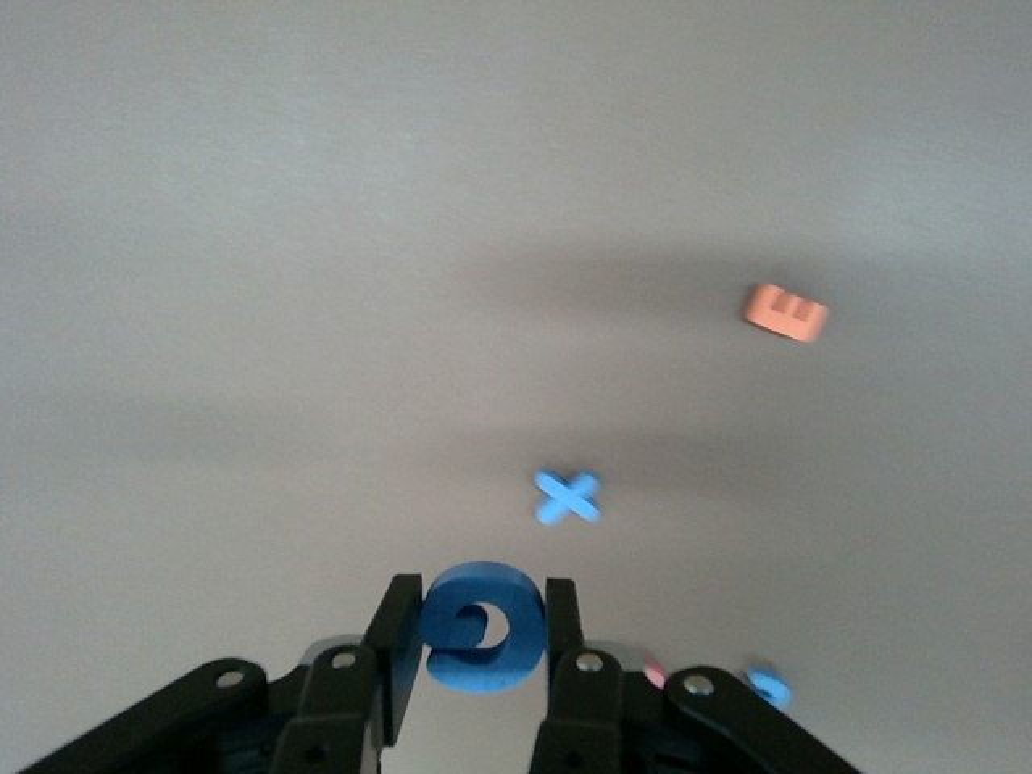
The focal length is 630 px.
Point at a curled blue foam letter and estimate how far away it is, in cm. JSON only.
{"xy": [453, 621], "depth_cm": 15.3}
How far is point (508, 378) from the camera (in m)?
0.328
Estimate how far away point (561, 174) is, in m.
0.302
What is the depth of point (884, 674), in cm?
37.2
